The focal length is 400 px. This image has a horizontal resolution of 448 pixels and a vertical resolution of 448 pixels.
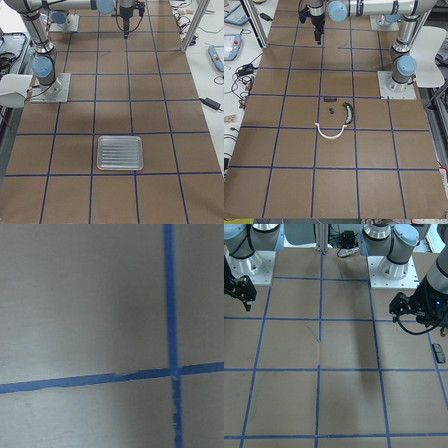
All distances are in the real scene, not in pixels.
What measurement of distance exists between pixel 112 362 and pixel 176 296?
9.6cm

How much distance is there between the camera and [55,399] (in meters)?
0.425

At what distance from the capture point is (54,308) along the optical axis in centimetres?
41.6

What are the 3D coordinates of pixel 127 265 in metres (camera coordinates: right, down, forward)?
(0.016, -0.071, 0.414)

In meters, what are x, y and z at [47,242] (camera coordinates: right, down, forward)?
(-0.065, -0.092, 0.409)

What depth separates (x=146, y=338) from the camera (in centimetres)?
42.3

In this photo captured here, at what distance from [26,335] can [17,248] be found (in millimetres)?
86

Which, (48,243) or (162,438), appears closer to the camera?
(48,243)

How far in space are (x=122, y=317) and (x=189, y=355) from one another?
0.082 m

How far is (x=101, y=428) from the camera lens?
431 millimetres

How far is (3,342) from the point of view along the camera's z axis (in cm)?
41.7

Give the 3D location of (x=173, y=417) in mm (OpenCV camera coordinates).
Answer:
(67, 89, 433)

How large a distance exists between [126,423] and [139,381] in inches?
1.90

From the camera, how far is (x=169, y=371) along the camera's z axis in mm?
428

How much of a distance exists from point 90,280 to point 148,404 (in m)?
0.145

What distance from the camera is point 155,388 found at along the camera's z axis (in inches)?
16.88

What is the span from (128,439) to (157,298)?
155 mm

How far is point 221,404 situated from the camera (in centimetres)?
43.4

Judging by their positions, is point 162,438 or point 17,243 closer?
point 17,243

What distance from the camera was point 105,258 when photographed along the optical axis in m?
0.413
